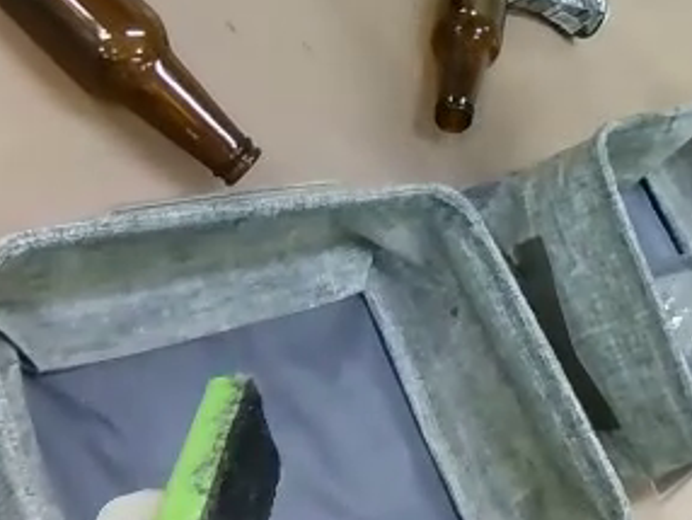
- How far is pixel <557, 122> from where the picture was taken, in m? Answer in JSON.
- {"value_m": 0.710}
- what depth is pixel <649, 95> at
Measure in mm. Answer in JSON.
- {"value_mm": 842}
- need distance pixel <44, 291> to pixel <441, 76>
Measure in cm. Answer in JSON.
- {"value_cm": 33.8}
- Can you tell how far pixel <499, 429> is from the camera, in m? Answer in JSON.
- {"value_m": 0.483}
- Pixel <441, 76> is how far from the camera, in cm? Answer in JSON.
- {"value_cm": 59.6}
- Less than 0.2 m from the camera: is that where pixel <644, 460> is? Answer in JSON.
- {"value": false}
